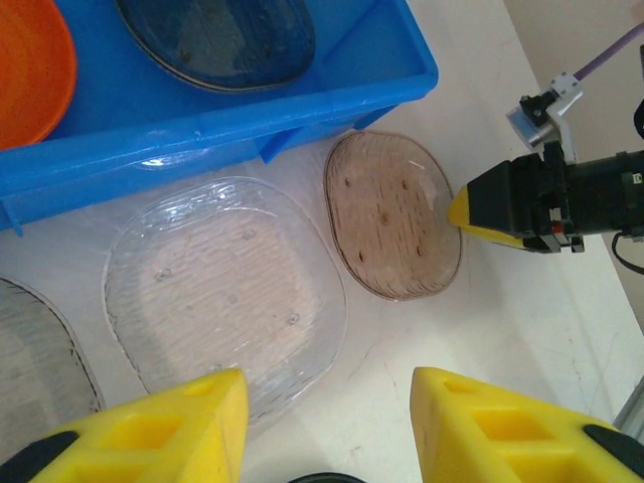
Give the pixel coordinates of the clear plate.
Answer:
(221, 282)

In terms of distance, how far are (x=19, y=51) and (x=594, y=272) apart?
62.9 centimetres

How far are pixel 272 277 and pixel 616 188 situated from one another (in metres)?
0.246

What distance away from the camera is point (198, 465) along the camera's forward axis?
6.2cm

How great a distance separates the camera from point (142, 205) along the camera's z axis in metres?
0.240

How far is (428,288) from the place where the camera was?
35.2cm

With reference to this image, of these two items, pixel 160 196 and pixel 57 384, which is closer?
pixel 57 384

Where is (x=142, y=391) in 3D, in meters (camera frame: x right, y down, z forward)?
(-0.100, 0.083, 0.217)

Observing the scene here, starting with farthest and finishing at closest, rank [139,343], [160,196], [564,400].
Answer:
[564,400], [160,196], [139,343]

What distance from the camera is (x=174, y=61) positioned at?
245mm

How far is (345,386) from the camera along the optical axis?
28.5 centimetres

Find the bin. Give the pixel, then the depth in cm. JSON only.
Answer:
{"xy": [201, 131], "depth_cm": 16.7}

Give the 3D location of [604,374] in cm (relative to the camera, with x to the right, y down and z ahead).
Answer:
(34.1, 16.2, 47.4)

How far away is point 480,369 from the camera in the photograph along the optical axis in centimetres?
36.3

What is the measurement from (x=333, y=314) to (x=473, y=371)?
0.517 feet

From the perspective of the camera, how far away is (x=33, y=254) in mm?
205

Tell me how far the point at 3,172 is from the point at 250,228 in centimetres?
15.7

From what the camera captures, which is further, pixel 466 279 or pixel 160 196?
pixel 466 279

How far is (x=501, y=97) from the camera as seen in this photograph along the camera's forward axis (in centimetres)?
50.3
